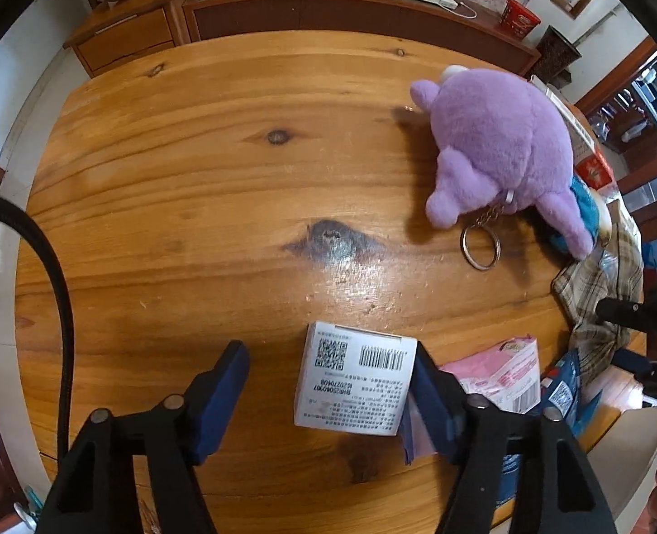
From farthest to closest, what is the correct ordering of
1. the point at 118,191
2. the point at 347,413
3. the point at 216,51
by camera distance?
the point at 216,51, the point at 118,191, the point at 347,413

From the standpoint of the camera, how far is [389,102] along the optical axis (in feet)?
0.515

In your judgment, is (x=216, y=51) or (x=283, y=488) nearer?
(x=283, y=488)

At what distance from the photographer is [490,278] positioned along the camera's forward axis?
13.9 cm

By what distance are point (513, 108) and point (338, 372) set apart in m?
0.147

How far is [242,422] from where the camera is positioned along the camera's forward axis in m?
0.109

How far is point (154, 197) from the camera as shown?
125 millimetres

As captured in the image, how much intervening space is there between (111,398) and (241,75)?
0.211 meters

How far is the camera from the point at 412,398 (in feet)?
0.324

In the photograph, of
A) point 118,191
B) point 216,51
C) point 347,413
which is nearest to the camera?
point 347,413

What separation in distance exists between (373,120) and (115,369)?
0.663 ft

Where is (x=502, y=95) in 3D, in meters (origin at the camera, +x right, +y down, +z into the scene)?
(0.089, -0.088, 0.101)

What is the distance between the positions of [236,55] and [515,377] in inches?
10.47

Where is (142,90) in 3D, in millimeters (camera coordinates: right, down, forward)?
(-136, -132, 140)

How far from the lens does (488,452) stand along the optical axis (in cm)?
5.2

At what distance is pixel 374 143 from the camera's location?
0.147m

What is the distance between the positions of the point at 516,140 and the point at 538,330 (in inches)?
4.52

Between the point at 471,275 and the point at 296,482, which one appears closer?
the point at 296,482

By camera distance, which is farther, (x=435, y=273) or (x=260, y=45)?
(x=260, y=45)

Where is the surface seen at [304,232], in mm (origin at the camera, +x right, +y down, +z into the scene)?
(-11, -16, 131)

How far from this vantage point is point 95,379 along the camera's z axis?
0.330 ft

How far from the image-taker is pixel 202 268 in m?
0.122

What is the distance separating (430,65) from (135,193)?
235mm
